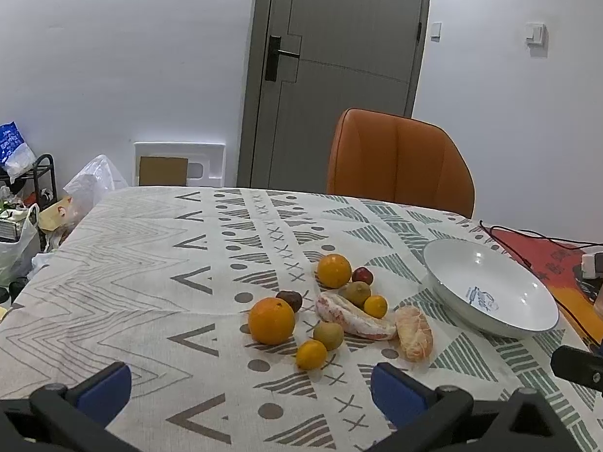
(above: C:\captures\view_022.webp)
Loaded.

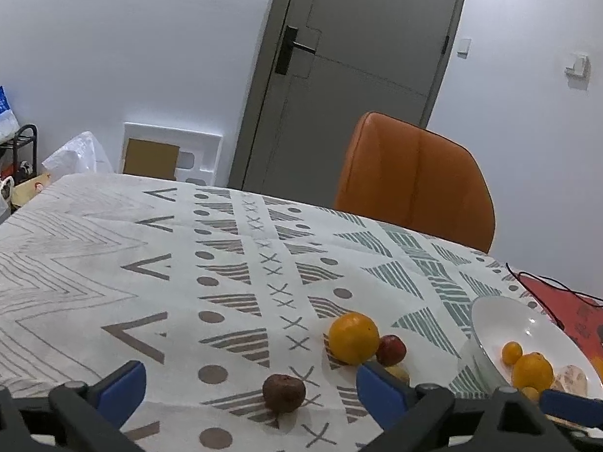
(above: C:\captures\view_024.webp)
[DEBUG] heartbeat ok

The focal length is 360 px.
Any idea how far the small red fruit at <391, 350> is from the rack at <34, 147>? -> 185.3 centimeters.
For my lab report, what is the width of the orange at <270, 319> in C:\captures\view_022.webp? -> 4.1 centimeters.
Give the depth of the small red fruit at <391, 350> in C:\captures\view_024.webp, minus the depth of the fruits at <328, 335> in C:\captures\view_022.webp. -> -4.8 centimeters.
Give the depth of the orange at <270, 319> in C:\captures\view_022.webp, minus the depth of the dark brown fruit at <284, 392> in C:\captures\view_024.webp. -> 10.0 centimeters.
